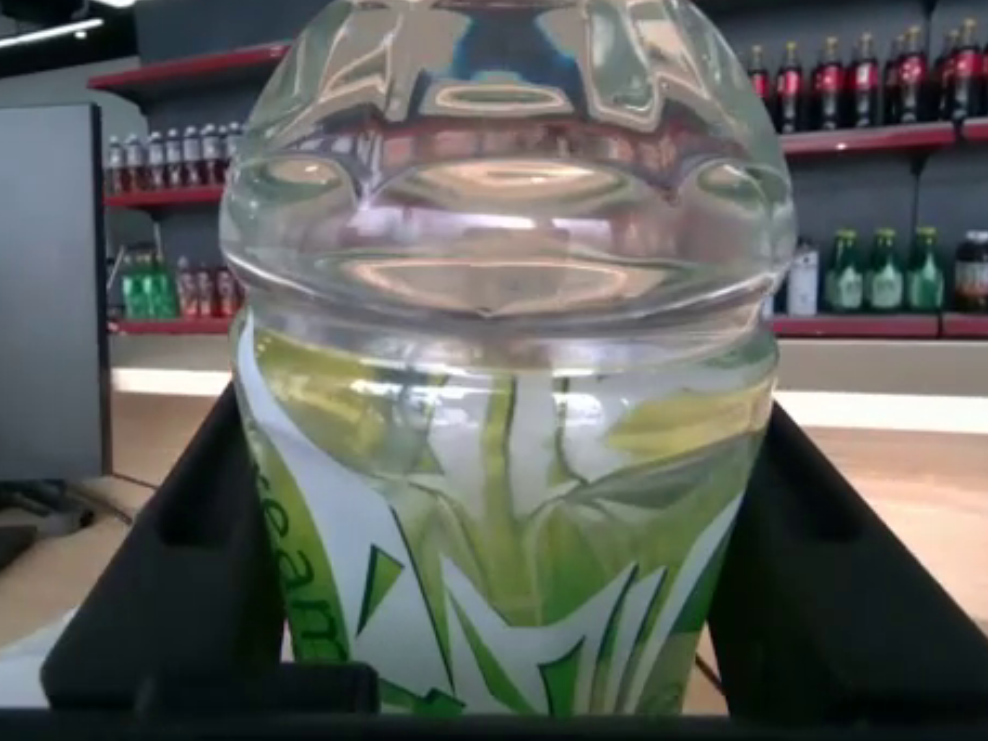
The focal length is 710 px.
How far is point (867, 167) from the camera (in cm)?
156.6
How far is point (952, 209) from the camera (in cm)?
153.8
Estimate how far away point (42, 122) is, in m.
0.51
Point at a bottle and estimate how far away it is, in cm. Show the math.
Pixel: (971, 293)
Edges: (972, 313), (977, 233)
Apparent size = √((977 − 972)² + (313 − 233)²) = 80 px
Actual size ≈ 16.3 cm
Depth = focal length × actual size ÷ apparent size = 710 × 16.3 ÷ 80 = 144.7 cm
